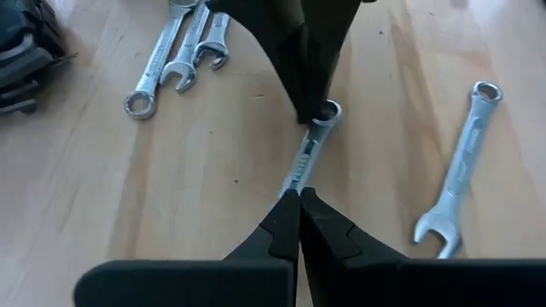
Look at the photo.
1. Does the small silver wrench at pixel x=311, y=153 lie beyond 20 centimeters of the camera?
no
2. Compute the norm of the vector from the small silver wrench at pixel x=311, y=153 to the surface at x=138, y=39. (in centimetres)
Going straight from the small silver wrench at pixel x=311, y=153 to the surface at x=138, y=39 covers 14.6 centimeters.
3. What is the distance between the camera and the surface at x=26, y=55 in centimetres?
The distance from the camera to the surface at x=26, y=55 is 14.8 centimeters.
